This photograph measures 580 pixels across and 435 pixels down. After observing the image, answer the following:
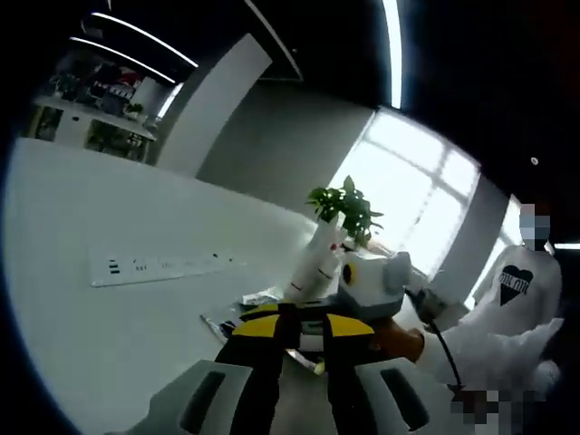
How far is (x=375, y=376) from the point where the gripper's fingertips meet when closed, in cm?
8.1

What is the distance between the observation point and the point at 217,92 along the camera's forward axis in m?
1.86

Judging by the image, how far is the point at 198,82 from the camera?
1665mm

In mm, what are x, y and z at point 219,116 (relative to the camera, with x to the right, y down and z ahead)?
(-1064, -1528, 2141)

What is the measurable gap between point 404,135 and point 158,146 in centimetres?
327.6

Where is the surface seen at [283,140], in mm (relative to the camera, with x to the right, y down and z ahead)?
(-211, -1264, 2568)

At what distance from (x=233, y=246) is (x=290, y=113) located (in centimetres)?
280.2

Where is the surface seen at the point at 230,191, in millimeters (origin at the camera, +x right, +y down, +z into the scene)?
(-355, -194, 959)

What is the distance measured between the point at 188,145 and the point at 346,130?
2.12 meters

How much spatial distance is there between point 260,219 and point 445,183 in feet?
8.13

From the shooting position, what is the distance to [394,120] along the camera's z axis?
2137mm

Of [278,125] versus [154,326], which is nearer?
[154,326]

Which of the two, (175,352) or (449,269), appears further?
(449,269)

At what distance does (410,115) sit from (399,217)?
1.52 m

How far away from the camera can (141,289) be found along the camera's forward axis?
15.3 centimetres

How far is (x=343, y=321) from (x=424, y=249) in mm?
2521

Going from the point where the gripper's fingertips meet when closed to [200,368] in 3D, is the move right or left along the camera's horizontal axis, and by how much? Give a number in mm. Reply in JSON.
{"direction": "left", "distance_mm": 36}

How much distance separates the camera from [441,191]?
1.97 metres

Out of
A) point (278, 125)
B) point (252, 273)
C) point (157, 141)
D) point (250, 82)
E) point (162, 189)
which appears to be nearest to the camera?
point (252, 273)

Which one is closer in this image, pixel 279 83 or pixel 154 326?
pixel 154 326

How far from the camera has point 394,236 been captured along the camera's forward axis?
2178 mm

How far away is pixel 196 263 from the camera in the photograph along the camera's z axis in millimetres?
269

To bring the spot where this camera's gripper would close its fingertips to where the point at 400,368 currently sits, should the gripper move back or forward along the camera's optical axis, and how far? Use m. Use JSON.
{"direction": "back", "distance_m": 0.074}

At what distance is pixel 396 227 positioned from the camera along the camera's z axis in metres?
2.17

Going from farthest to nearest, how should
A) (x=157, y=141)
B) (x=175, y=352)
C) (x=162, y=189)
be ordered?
(x=157, y=141)
(x=162, y=189)
(x=175, y=352)

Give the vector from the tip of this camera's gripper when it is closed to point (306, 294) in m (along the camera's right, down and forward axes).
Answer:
(0.018, 0.065, 0.200)

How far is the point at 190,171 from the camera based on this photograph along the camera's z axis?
2.30 metres
